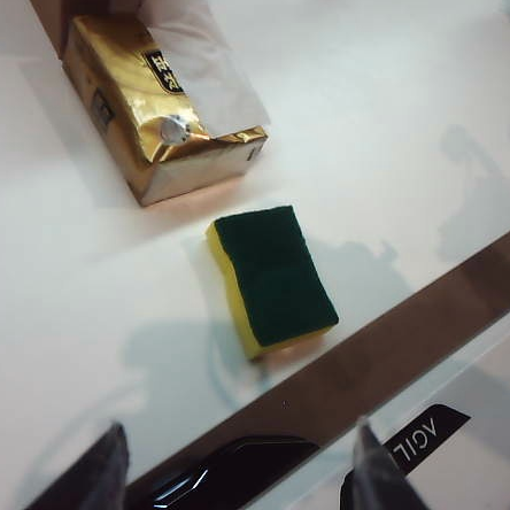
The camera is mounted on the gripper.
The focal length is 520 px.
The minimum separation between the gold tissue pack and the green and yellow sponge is 3.6 centimeters.
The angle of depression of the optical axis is 59 degrees.
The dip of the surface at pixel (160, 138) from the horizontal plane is 24 degrees.
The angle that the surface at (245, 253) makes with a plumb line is 84 degrees.
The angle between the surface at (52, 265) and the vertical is 90 degrees.
